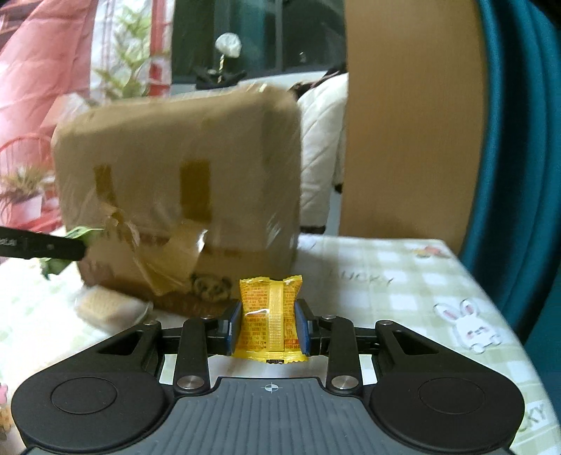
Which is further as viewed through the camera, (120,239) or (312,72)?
(312,72)

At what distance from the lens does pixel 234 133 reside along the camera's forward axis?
0.172 m

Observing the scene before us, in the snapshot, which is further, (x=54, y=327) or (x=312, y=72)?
(x=312, y=72)

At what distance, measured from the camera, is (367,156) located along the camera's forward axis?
20.77 inches

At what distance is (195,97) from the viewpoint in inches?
6.56

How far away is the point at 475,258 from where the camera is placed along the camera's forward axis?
40.1 cm

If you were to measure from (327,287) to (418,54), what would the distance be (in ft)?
1.602

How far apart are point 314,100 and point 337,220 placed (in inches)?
15.80

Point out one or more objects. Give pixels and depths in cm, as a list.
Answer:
- yellow packet (270, 315): 12.4 cm

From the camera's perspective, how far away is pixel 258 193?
0.191 m

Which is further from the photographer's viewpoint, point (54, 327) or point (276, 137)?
point (54, 327)

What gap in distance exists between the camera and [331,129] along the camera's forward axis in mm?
680

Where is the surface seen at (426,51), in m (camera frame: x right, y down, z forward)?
(0.310, -0.381, 0.342)

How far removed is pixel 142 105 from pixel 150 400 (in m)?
0.213

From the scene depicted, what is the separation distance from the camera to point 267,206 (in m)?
0.198

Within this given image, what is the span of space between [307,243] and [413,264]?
18.2 cm

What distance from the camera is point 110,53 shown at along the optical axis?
702mm

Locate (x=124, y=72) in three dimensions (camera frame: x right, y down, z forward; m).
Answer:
(-0.602, -0.711, 0.793)
